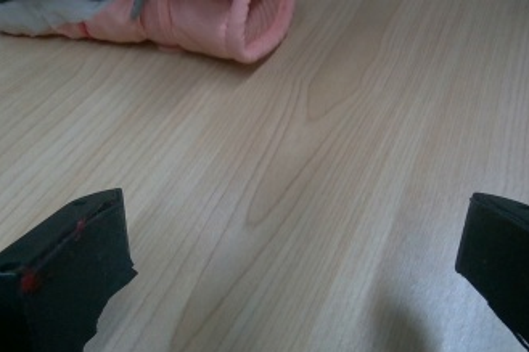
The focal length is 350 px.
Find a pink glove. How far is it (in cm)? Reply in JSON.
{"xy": [224, 28], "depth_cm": 15.8}
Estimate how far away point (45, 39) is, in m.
0.207
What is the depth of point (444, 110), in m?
0.157
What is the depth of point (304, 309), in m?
0.113
